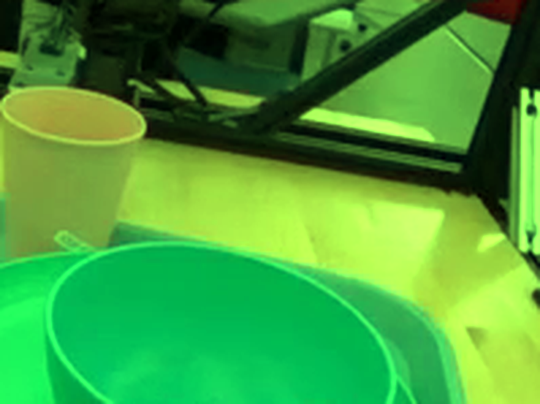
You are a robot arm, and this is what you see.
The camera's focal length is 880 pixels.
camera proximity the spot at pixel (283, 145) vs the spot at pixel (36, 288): The spot at pixel (36, 288)
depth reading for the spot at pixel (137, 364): 425 mm
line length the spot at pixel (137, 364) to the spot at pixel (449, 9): 493 mm
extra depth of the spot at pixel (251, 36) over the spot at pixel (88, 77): 292 mm
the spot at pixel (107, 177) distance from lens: 489 mm
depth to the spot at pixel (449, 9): 794 mm
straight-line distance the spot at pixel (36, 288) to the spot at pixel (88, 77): 343 mm
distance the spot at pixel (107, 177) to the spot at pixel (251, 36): 603 mm
